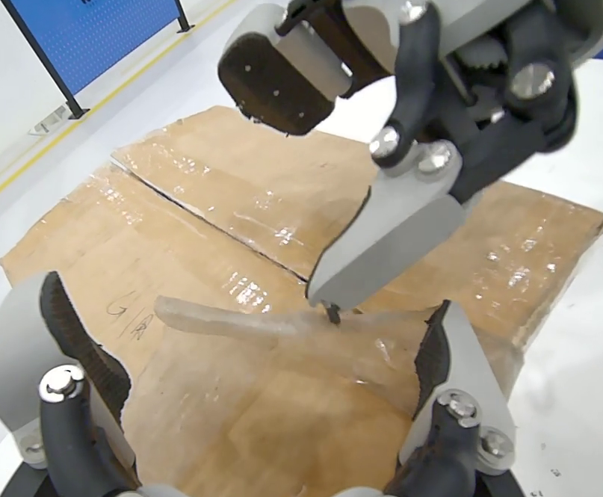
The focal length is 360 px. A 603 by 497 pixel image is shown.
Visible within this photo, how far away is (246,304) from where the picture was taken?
0.572 feet

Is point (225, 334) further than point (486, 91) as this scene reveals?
Yes

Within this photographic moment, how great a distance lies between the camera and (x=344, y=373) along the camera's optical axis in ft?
0.463

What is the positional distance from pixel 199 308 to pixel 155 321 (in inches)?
1.14

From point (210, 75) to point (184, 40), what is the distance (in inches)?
41.74

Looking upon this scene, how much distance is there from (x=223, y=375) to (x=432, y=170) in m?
0.116

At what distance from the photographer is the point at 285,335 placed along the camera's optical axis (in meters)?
0.156

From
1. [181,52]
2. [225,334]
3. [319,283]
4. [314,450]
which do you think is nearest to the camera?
[319,283]

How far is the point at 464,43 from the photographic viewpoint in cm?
9.7

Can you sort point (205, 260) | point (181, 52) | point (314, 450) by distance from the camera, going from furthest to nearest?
point (181, 52) > point (205, 260) > point (314, 450)

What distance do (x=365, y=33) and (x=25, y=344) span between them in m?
0.143

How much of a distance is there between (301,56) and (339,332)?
0.118m

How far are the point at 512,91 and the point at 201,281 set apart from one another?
0.511ft

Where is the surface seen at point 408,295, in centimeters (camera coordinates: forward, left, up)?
(16.4, -4.7, -2.1)

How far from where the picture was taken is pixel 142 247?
0.222 metres

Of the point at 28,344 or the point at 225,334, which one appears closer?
the point at 28,344

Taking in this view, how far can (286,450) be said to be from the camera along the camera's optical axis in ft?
0.414

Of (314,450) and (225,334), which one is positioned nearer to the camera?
(314,450)

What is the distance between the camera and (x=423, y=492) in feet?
0.212

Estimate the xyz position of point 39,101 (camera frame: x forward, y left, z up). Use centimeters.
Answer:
(238.5, 184.9, 106.5)

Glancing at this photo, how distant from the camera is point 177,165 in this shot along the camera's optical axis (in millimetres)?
270

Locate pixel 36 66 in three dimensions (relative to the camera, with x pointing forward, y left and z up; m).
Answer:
(2.321, 1.822, 1.280)

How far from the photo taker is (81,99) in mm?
2661
